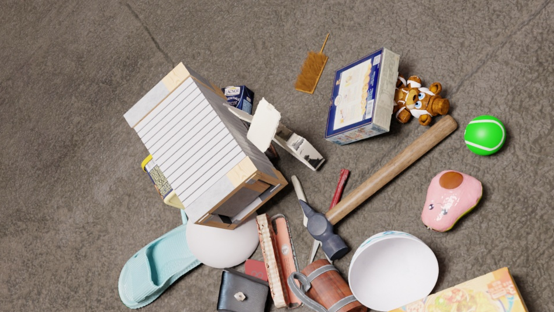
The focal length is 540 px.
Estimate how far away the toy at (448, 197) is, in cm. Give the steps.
Edge pixels: (459, 171), (439, 232)
Physical size across the view: about 10.5 cm
Size in the image = sqrt((459 - 439)^2 + (232 - 171)^2) = 64 px
Depth = focal length * physical size / size in the image = 540 * 10.5 / 64 = 88.6 cm
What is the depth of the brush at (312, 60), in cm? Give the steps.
Edge pixels: (328, 33), (303, 92)
Physical size across the view: about 13.0 cm
Size in the image = sqrt((328 - 303)^2 + (92 - 33)^2) = 64 px
Depth = focal length * physical size / size in the image = 540 * 13.0 / 64 = 109.7 cm
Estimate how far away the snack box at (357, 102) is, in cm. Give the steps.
Edge pixels: (370, 54), (355, 141)
Physical size across the view: about 16.2 cm
Size in the image = sqrt((370 - 355)^2 + (141 - 54)^2) = 88 px
Depth = focal length * physical size / size in the image = 540 * 16.2 / 88 = 99.4 cm
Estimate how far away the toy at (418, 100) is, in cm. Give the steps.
Edge pixels: (394, 101), (448, 101)
Physical size across the view: about 9.7 cm
Size in the image = 448 - 394 = 54 px
Depth = focal length * physical size / size in the image = 540 * 9.7 / 54 = 97.0 cm
